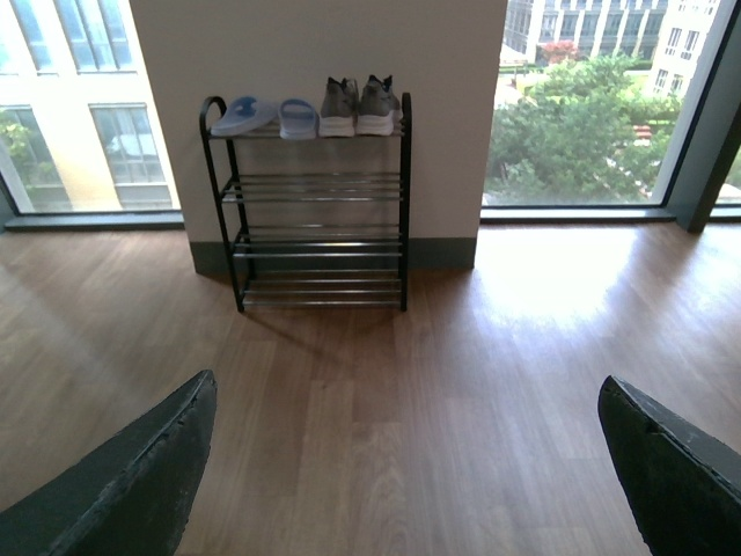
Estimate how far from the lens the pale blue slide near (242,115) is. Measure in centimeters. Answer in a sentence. The camera is separated from the pale blue slide near (242,115) by 115.0 cm.
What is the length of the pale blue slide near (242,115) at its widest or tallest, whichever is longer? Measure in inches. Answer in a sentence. In the real world, the longest dimension of the pale blue slide near (242,115) is about 7.1 in.
